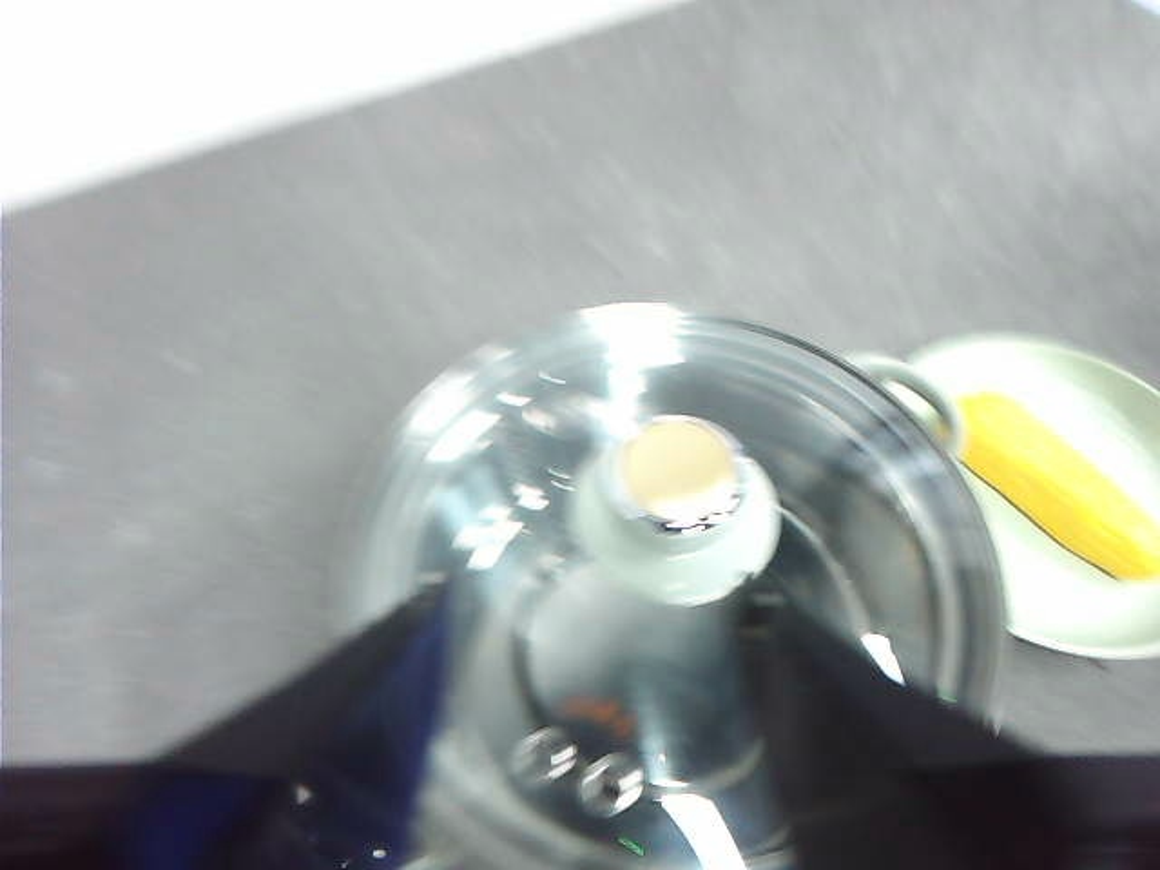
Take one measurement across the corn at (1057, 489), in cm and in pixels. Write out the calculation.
True size ~ 4.4 cm
Endpoints: (1033, 519), (1084, 458)
Apparent size = sqrt((1084 - 1033)**2 + (519 - 458)**2) = 80 px
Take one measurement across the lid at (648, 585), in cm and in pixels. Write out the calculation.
True size ~ 23.8 cm
Endpoints: (359, 585), (995, 585)
Apparent size = 995 - 359 = 636 px
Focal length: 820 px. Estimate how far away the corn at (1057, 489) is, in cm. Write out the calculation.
Depth = focal length * true size / apparent size = 820 * 4.4 / 80 = 45.1 cm
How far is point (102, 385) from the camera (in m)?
0.543
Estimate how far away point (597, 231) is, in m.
0.609
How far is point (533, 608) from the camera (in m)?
0.309
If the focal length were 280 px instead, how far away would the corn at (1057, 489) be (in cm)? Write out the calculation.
Depth = focal length * true size / apparent size = 280 * 4.4 / 80 = 15.4 cm
